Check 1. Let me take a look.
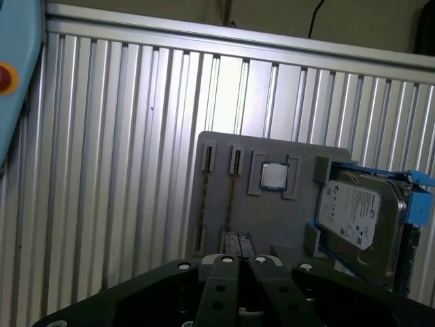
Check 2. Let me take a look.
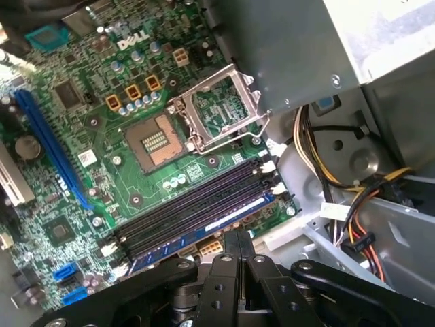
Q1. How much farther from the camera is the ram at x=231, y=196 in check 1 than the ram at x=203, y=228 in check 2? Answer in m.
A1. 0.135 m

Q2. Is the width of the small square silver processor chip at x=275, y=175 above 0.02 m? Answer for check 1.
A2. yes

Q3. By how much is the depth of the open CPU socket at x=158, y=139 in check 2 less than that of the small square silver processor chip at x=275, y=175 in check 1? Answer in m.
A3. 0.118 m

